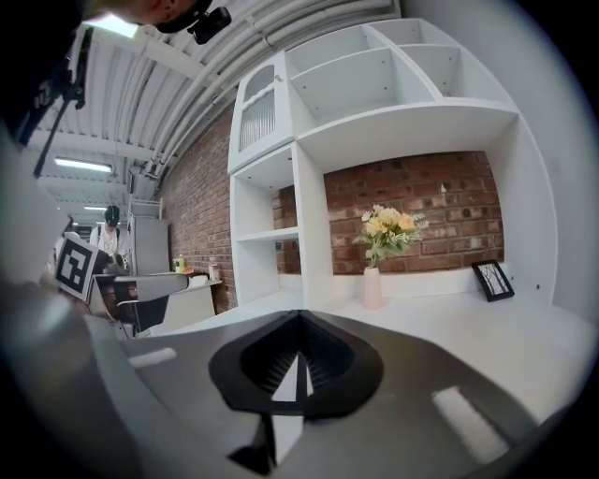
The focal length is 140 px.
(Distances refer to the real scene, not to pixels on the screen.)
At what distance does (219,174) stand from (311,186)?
103.3cm

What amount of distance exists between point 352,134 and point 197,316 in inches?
49.06

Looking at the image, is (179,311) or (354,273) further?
(179,311)

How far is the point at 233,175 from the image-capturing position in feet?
1.551

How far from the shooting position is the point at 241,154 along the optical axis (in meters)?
0.434

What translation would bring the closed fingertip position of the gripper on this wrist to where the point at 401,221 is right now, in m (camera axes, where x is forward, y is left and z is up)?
(0.200, -0.258, 0.096)

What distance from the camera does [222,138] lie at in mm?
1063

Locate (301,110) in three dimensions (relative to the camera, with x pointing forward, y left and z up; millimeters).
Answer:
(408, -8, 462)

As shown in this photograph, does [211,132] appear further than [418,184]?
Yes

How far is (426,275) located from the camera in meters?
0.367

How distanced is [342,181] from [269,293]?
1.887 feet

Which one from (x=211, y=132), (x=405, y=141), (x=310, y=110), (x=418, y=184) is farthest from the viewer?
(x=211, y=132)

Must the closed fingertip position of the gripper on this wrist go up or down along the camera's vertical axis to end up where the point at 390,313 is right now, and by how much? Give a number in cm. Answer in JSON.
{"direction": "down", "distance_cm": 15.2}

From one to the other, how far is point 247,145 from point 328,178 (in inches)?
14.46

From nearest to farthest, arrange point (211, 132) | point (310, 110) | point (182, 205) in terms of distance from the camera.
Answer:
point (310, 110), point (211, 132), point (182, 205)

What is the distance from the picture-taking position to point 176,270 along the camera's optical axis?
1369mm

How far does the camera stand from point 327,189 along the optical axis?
617 millimetres

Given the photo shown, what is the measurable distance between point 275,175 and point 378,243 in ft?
1.383

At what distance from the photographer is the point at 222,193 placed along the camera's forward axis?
3.321ft

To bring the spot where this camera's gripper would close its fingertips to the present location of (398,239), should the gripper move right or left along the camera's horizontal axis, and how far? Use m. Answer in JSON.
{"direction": "right", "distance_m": 0.248}

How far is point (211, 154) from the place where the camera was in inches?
45.04

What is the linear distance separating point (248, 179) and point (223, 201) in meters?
0.637

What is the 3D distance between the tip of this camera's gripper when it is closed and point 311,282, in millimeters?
245

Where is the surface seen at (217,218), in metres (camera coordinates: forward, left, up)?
(1.035, 0.656, 0.162)

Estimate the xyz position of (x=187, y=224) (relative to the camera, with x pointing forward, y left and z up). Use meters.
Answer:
(1.358, 1.269, 0.155)

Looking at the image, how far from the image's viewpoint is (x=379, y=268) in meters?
0.517

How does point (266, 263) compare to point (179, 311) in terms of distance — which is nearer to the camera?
point (266, 263)
